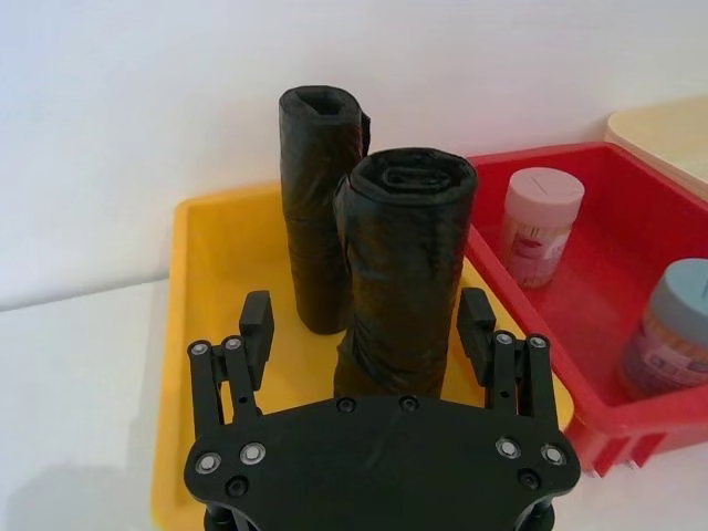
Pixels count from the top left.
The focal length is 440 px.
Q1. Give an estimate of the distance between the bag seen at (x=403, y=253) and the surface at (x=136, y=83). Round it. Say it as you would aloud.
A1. twenty-one centimetres

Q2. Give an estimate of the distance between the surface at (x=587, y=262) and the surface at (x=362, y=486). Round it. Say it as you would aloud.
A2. thirty-four centimetres

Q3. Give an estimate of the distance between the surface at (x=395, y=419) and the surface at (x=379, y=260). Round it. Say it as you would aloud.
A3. seven centimetres

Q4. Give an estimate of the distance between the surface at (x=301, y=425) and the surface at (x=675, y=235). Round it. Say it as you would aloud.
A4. thirty-five centimetres

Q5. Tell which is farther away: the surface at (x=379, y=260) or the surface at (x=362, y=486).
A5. the surface at (x=379, y=260)

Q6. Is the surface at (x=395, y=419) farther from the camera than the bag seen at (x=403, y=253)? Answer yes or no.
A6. no

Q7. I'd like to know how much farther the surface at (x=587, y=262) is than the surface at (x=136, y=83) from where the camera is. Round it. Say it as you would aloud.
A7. eleven centimetres

